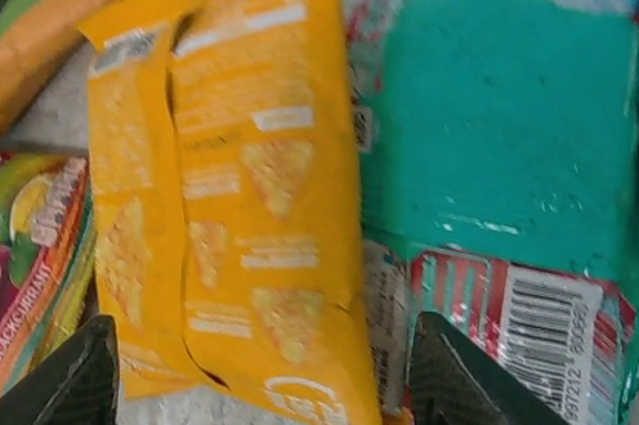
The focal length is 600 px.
Input: Scanning the image column by column from right to left, which do you reach first, the yellow-orange packet at [232, 203] or the teal packet at [493, 95]?
[A] the yellow-orange packet
[B] the teal packet
Output: B
Input: If the yellow-orange packet at [232, 203] stays put and the teal packet at [493, 95] is nudged sideways toward it, is the teal packet at [493, 95] nudged right or left?
[A] left
[B] right
Output: A
